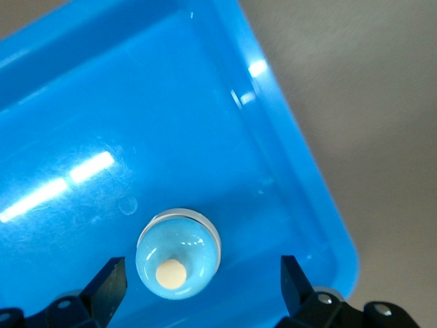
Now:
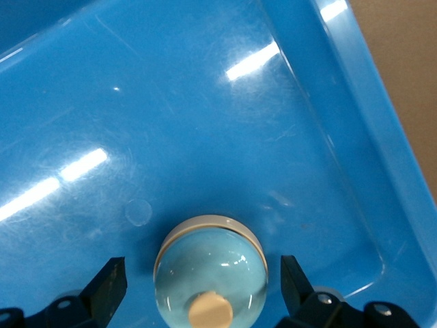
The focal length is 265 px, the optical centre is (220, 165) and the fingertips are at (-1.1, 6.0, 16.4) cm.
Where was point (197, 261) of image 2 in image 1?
[166, 239]
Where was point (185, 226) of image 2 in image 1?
[160, 215]
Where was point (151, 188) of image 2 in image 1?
[138, 187]
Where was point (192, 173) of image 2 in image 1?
[168, 177]
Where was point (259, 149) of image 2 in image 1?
[217, 160]
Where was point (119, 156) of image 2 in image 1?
[115, 164]
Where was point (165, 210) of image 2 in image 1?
[148, 203]
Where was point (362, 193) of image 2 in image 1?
[291, 195]
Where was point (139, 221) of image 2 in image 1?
[128, 211]
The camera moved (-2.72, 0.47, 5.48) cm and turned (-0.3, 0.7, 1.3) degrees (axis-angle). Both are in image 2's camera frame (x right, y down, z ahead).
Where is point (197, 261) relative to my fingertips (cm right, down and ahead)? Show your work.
Match in image 1: (166, 239)
Lens distortion: small
Without the rotation = (166, 239) rotated by (0.3, -0.7, -1.3) degrees = (164, 239)
Parallax in x = 164 - 197 = -33 px
Pixels from centre = 164 - 220 = -56 px
Depth = (focal length * move right - pixels from centre * move ahead) / parallax = (265 * (-2.72) - (-56) * 5.48) / (-33) = (-720.8 - (-306.88)) / (-33) = -413.92 / (-33) = 12.5 cm
Right of the camera = (x - centre x) * depth / focal length = (197 - 220) * 12.5 / 265 = -1.1 cm
Down from the camera = (y - centre y) * depth / focal length = (261 - 165) * 12.5 / 265 = 4.5 cm
Offset = (right, down, depth) - fingertips = (-1.1, 4.5, 12.5) - (-1.1, 6.0, 16.4) = (0.0, -1.5, -3.9) cm
Is that point where the fingertips would close? no
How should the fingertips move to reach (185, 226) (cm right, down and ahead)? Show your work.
Match in image 1: (160, 215)
Lens distortion: small
Without the rotation = (160, 215) rotated by (0.3, -0.7, -1.3) degrees = (158, 215)
Parallax in x = 158 - 185 = -27 px
Pixels from centre = 158 - 220 = -62 px
Depth = (focal length * move right - pixels from centre * move ahead) / parallax = (265 * (-2.72) - (-62) * 5.48) / (-27) = (-720.8 - (-339.76)) / (-27) = -381.04 / (-27) = 14.1 cm
Right of the camera = (x - centre x) * depth / focal length = (185 - 220) * 14.1 / 265 = -1.9 cm
Down from the camera = (y - centre y) * depth / focal length = (226 - 165) * 14.1 / 265 = 3.2 cm
Offset = (right, down, depth) - fingertips = (-1.9, 3.2, 14.1) - (-1.1, 6.0, 16.4) = (-0.8, -2.8, -2.3) cm
Is that point where the fingertips would close? no
